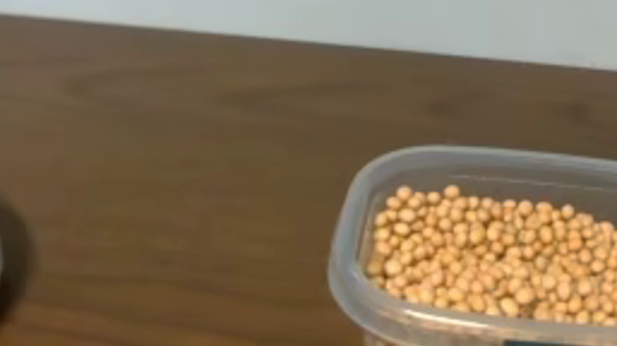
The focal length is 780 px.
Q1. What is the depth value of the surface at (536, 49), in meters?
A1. 0.594

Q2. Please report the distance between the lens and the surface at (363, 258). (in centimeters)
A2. 28.8

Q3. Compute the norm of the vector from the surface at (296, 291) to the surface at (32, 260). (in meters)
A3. 0.128

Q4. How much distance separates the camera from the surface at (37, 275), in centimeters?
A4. 39.3

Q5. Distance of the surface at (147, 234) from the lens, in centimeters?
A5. 41.6

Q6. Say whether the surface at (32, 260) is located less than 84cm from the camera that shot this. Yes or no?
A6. Yes.

